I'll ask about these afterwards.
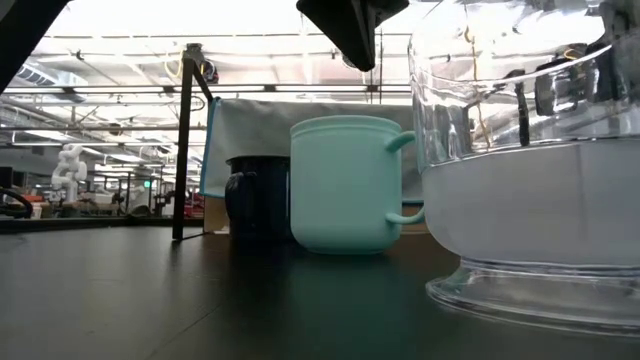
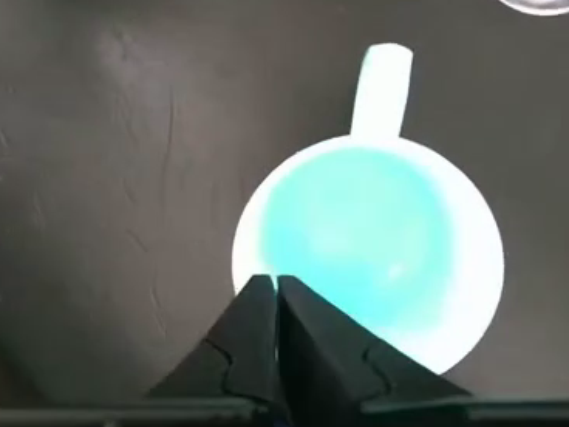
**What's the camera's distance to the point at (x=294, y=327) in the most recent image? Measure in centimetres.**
8.4

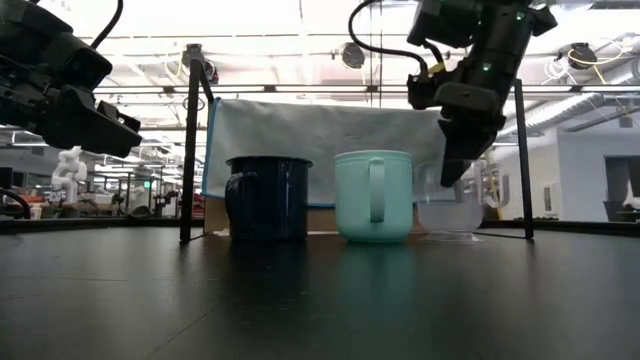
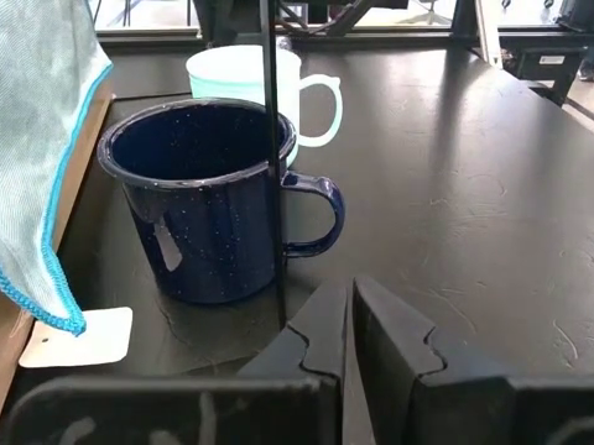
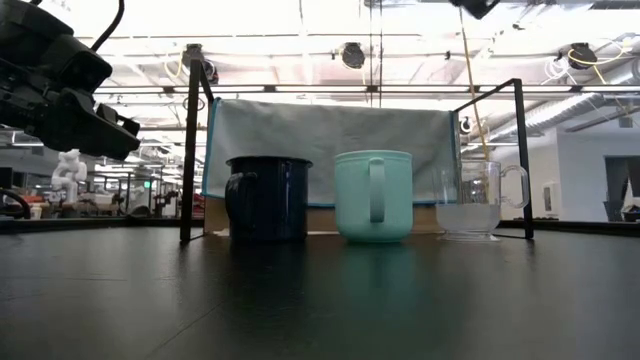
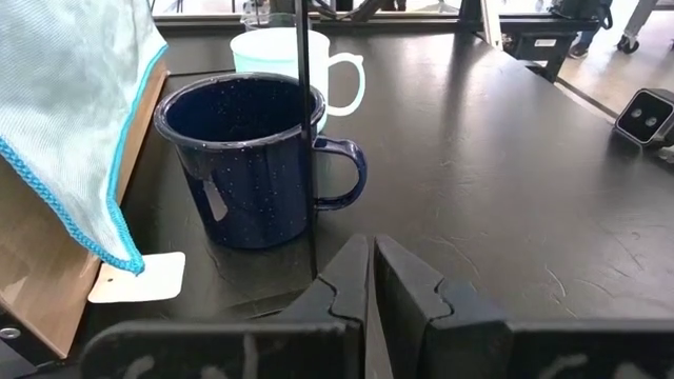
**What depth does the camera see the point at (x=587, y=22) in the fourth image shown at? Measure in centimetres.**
68.8

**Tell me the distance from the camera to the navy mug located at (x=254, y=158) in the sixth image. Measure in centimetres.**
18.6

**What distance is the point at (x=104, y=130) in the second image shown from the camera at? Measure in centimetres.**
26.4

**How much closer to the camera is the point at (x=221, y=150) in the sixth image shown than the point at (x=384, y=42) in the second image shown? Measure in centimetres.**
6.8

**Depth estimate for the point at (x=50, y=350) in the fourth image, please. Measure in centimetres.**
21.6

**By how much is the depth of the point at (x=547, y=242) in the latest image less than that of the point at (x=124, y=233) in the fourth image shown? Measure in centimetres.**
4.0

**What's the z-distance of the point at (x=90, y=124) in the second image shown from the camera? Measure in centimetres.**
26.4

